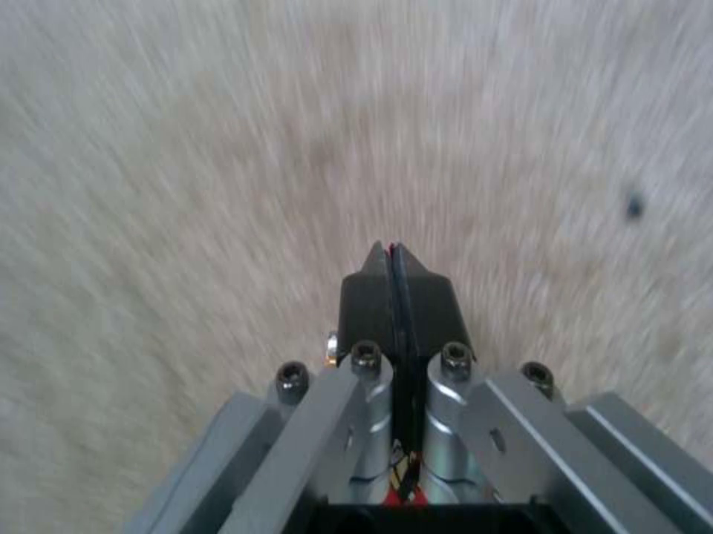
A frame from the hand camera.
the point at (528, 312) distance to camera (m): 0.176
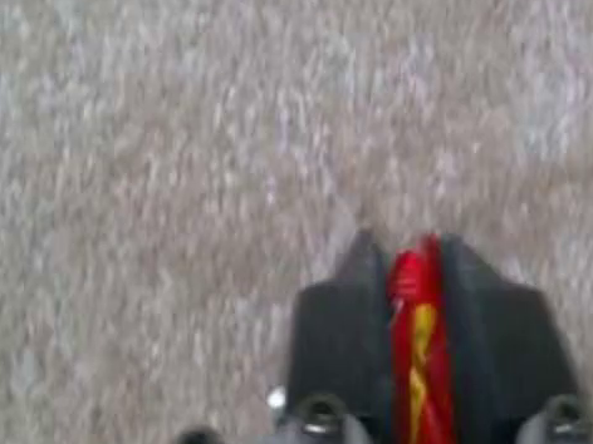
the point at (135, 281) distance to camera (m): 0.163
